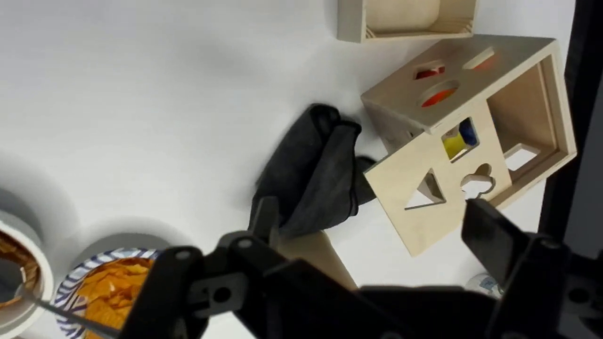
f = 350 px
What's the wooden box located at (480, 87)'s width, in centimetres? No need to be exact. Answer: 20 centimetres
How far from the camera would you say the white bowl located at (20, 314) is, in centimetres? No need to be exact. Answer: 37 centimetres
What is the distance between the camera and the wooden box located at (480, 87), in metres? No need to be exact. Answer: 0.30 metres
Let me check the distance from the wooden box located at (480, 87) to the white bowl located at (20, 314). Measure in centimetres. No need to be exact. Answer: 51 centimetres
